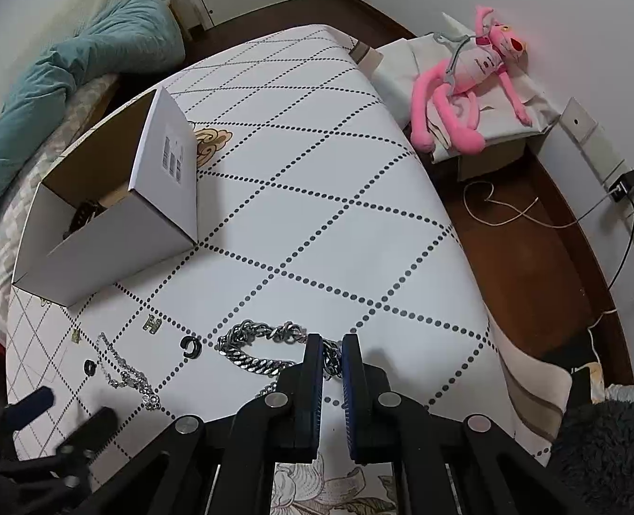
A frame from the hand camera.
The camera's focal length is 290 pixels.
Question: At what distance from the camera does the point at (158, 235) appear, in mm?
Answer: I'd say 169 mm.

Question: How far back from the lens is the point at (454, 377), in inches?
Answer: Depth: 5.0 in.

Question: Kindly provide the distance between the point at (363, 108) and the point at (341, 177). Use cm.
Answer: Just about 7.5 cm.

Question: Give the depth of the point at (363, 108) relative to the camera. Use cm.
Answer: Looks like 21.4 cm.

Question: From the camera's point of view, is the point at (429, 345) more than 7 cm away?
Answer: yes

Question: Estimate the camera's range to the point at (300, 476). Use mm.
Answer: It's roughly 124 mm from the lens.

